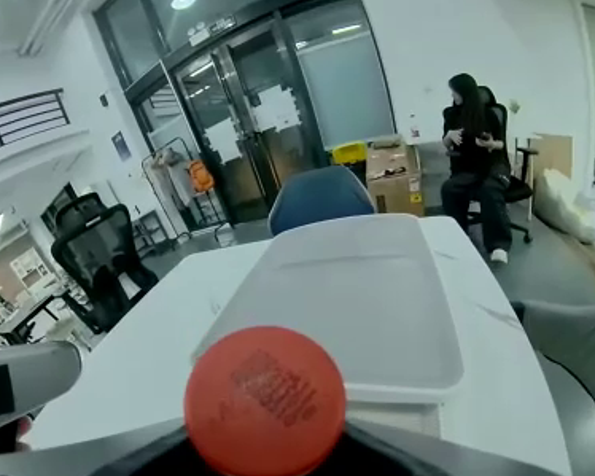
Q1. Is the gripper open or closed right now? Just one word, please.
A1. Closed

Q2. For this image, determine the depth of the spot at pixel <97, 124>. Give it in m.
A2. 3.172 meters

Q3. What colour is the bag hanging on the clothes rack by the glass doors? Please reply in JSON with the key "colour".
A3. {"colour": "orange"}

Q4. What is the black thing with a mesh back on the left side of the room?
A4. An office chair

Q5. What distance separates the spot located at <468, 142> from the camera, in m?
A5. 1.503 meters

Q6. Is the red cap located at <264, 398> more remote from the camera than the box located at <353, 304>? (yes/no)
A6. no

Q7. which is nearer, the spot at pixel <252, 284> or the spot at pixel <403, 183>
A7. the spot at pixel <252, 284>

